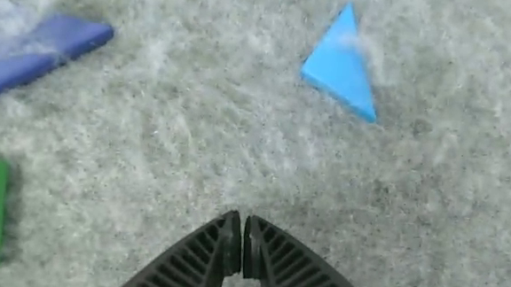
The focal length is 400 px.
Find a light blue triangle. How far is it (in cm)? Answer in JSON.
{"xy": [342, 68], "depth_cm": 16.0}
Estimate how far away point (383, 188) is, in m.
0.162
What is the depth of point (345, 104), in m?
0.161
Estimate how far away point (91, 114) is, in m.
0.146
